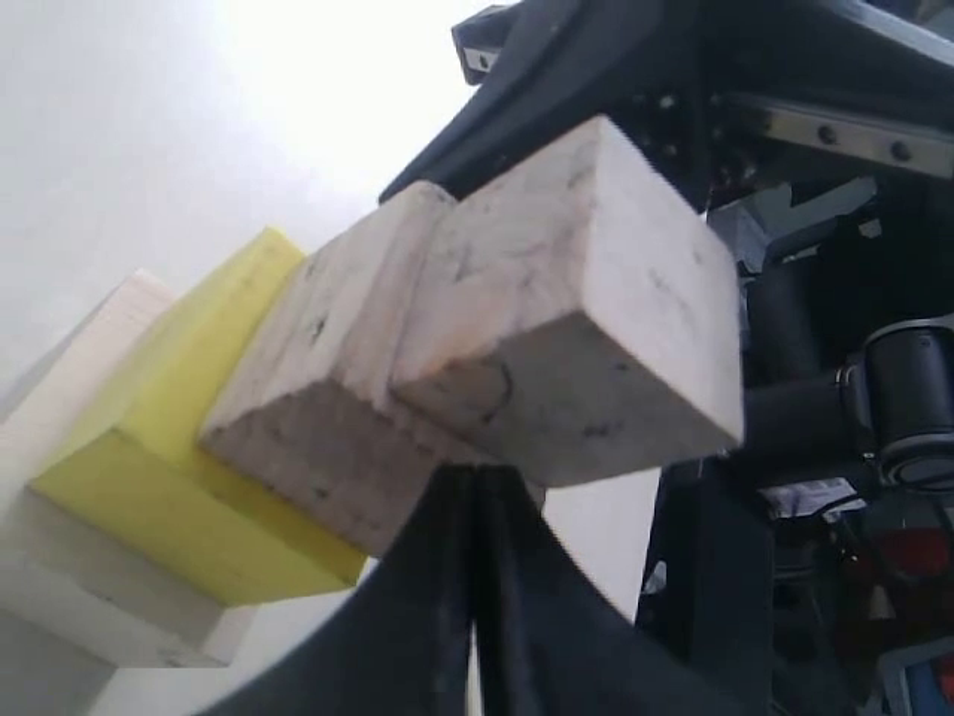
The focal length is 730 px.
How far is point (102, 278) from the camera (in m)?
0.28
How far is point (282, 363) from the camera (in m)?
0.13
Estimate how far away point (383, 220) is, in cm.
14.2
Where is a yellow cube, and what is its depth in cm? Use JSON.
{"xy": [130, 473], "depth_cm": 15.0}
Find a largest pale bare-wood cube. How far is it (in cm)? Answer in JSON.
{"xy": [571, 339], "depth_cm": 9.4}
